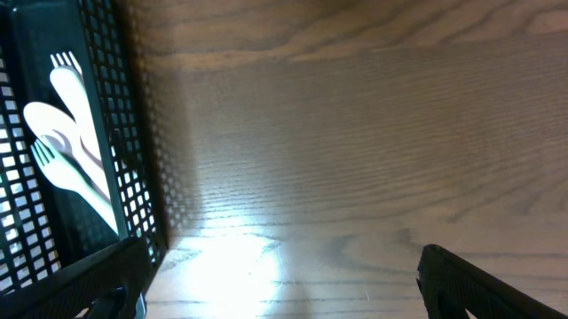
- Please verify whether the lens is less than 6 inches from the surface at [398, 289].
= no
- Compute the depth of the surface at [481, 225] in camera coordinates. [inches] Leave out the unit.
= 11.7
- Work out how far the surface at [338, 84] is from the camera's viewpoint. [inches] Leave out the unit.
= 10.9
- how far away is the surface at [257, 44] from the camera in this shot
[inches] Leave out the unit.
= 10.6
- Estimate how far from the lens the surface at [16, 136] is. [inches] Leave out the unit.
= 10.1
